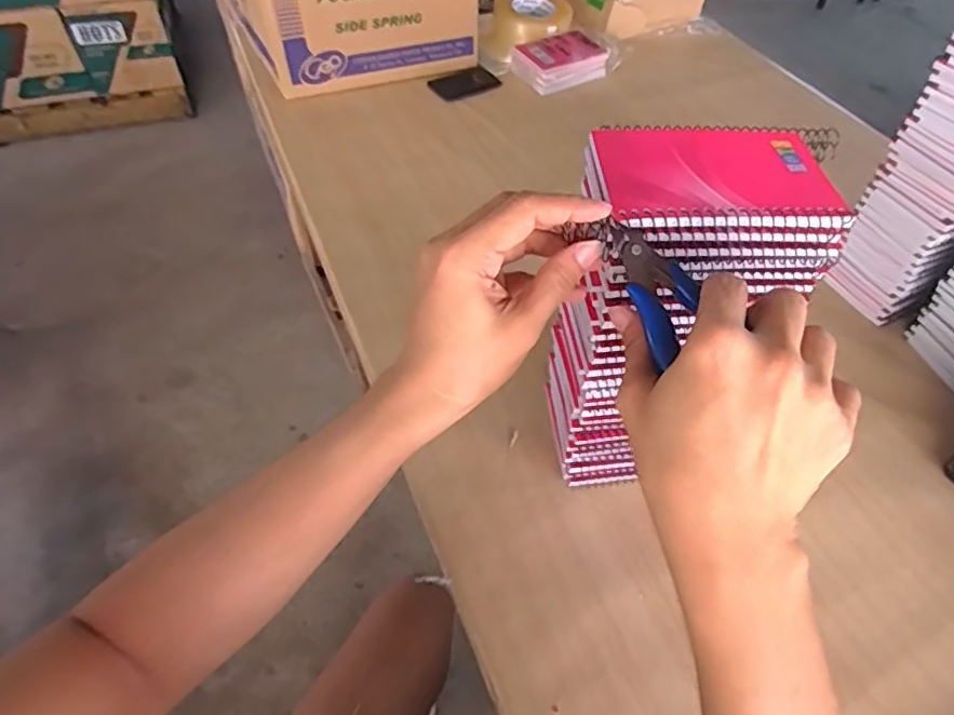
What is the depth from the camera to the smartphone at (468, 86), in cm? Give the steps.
Opposite edges: (434, 93), (495, 75)
True size across the line of sight ≈ 10.1 cm
Apparent size = √((495 - 434)² + (93 - 75)²) = 64 px
Focal length ≈ 630 px
Distance from the camera = focal length · true size / apparent size = 630 · 10.1 / 64 = 99.4 cm
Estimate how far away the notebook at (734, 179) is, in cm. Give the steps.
Opposite edges: (584, 182), (832, 182)
True size across the line of sight ≈ 14.3 cm
Apparent size = 832 - 584 = 248 px
Distance from the camera = focal length · true size / apparent size = 630 · 14.3 / 248 = 36.3 cm
